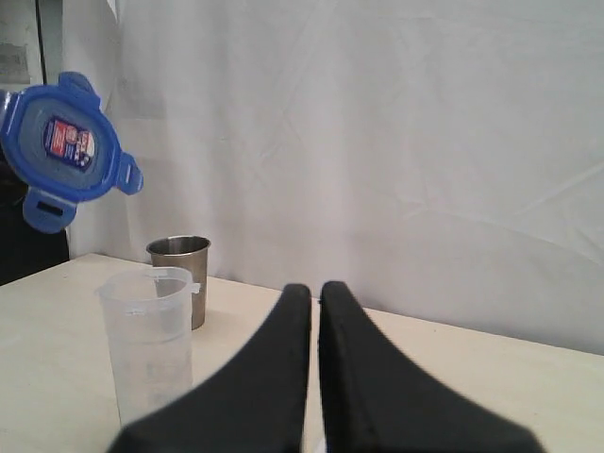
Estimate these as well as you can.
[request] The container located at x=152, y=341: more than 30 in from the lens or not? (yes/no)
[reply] no
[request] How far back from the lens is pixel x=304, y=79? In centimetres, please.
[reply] 76.6 cm
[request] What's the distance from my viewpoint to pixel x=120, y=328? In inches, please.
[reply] 15.7 in
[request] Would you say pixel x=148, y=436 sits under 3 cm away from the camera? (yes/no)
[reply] no
